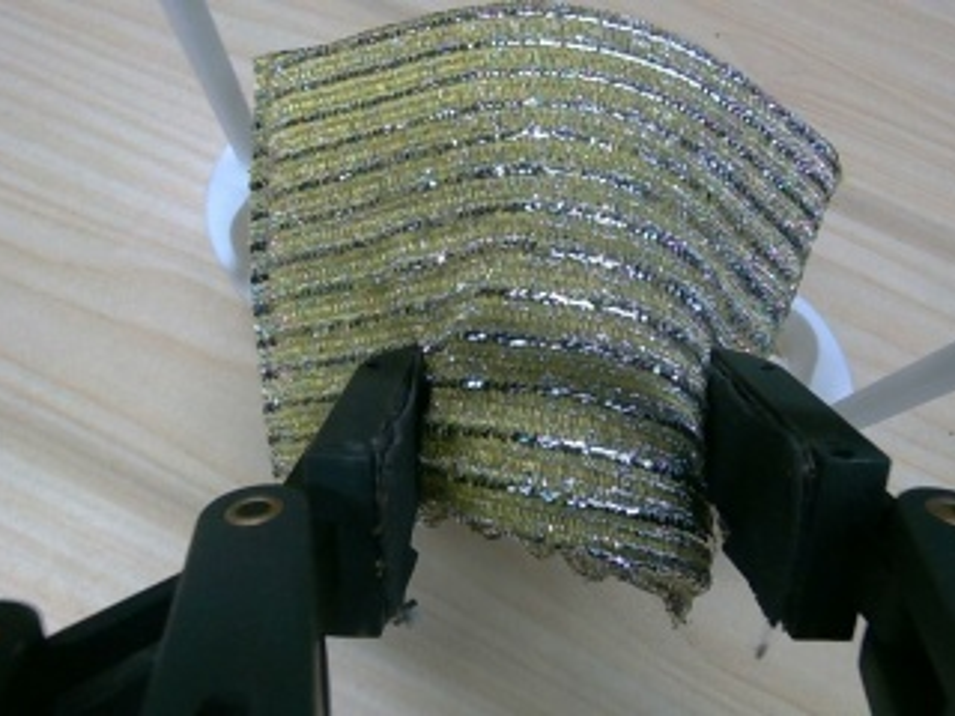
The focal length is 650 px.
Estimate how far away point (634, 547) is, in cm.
8.5
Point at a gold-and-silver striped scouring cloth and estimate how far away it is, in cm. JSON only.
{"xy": [541, 189], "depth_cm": 9.4}
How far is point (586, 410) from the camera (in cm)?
8.7
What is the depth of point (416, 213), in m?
0.10
